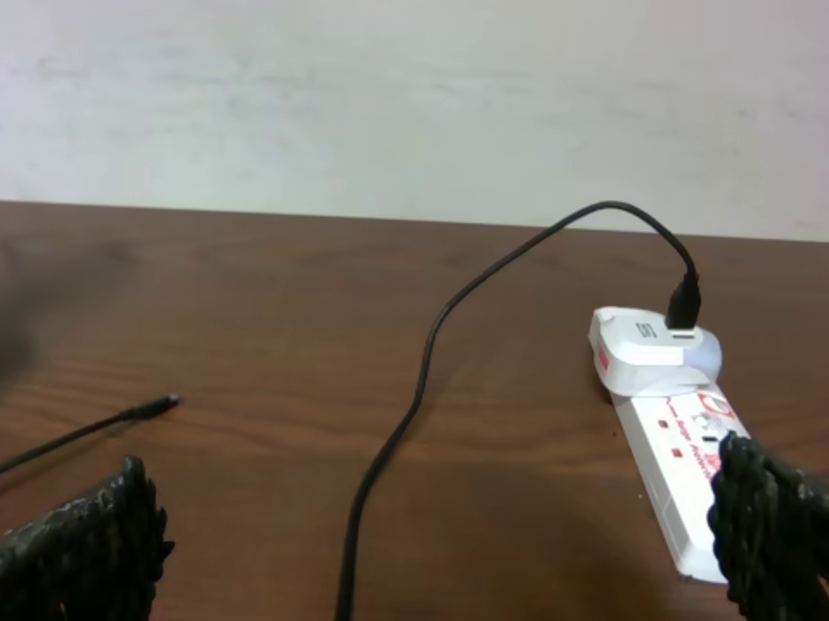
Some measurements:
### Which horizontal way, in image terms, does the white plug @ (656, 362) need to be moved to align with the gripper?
Left.

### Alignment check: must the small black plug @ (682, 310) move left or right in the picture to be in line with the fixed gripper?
Left.

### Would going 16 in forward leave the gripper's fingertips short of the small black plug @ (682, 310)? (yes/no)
No.

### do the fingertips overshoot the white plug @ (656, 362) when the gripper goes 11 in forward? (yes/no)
Yes.

